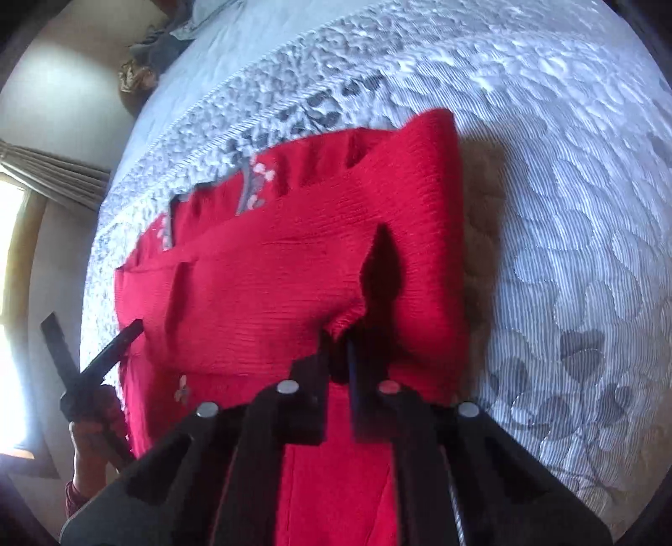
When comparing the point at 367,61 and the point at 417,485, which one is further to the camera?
the point at 367,61

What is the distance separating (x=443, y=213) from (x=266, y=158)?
16.2cm

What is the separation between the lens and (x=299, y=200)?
0.16 m

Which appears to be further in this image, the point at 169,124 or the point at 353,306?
the point at 169,124

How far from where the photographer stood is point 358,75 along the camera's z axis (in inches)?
7.22

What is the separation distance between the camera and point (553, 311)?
0.09 m

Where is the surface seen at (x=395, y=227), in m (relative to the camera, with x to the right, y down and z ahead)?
(0.027, -0.022, 0.116)

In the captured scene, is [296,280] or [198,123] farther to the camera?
[198,123]

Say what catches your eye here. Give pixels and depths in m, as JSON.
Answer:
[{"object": "sweater", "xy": [272, 274], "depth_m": 0.152}]

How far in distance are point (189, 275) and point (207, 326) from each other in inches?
2.40

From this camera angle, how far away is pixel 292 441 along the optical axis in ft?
0.23

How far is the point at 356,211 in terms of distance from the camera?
0.436ft

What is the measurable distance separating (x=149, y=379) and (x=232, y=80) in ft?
1.51

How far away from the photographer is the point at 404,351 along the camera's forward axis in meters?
0.12

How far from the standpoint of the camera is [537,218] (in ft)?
0.33

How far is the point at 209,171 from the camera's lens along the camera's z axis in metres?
0.28

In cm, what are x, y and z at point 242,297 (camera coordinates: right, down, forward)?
(-6.2, 1.4, 16.1)

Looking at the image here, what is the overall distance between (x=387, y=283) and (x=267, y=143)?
200 millimetres
